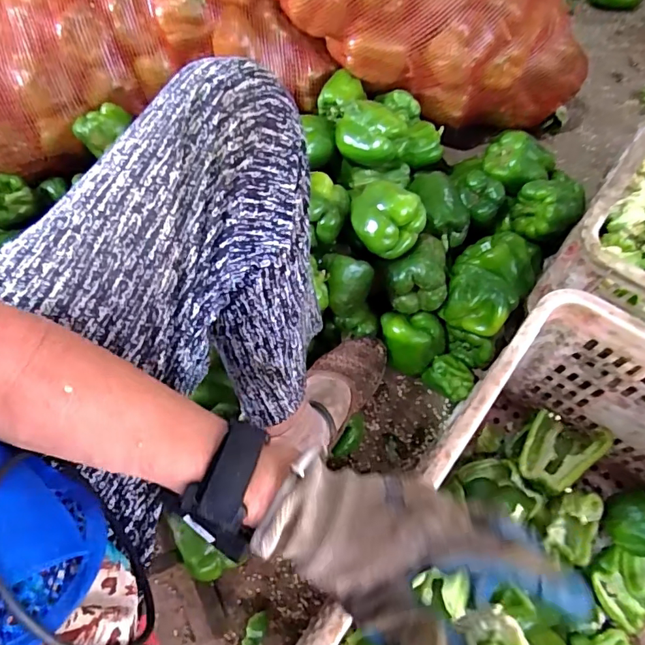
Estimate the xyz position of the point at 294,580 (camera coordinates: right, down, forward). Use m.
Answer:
(-0.036, 0.336, 0.638)

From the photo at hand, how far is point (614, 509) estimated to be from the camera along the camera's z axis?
2.059 ft

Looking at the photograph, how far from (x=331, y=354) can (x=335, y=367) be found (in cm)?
2.6

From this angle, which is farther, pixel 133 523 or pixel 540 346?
pixel 540 346

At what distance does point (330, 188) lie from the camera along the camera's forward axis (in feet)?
2.26

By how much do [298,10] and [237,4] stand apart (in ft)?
0.37

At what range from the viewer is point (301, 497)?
0.26 metres

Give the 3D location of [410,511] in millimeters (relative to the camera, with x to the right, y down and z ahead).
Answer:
(47, 101, 260)

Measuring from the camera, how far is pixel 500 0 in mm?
736

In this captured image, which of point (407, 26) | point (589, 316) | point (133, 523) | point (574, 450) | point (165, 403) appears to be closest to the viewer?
point (165, 403)

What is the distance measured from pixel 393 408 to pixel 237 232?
1.462ft

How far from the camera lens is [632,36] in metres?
1.10

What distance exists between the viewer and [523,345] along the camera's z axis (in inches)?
18.39

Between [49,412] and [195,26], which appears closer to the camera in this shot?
[49,412]

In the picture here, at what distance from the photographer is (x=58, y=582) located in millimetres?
247

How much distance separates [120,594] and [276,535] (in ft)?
0.32

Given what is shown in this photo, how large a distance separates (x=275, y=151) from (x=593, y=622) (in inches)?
23.44

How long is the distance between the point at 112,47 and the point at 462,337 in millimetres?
688

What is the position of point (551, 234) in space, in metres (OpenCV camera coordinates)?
(0.342, -0.132, 0.732)

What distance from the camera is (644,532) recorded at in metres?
0.60

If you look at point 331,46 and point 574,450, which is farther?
point 331,46

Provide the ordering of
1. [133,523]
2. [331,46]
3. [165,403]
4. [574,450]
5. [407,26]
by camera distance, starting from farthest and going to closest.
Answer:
[331,46], [407,26], [574,450], [133,523], [165,403]

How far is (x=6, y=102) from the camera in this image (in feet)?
2.43
